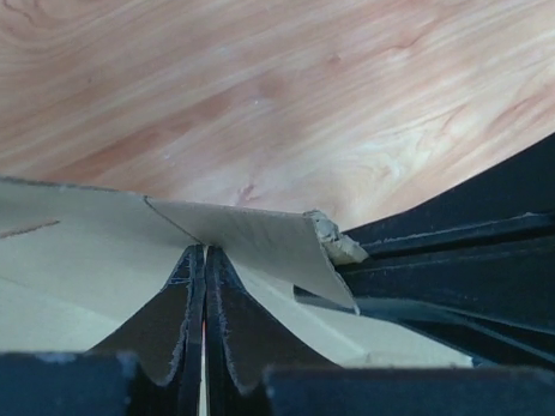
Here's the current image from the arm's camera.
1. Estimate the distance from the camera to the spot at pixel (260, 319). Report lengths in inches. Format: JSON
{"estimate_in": 3.7}
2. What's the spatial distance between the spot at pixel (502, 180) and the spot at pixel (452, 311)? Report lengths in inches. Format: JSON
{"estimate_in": 1.3}
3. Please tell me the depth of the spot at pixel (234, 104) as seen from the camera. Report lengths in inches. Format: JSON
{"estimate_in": 13.1}
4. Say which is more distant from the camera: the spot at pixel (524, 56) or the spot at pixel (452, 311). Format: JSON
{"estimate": "spot at pixel (524, 56)"}
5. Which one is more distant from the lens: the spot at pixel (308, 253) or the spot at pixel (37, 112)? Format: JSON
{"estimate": "spot at pixel (37, 112)"}
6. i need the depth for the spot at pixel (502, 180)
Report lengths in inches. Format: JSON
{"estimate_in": 4.4}
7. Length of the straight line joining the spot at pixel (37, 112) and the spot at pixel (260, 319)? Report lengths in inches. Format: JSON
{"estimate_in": 9.6}
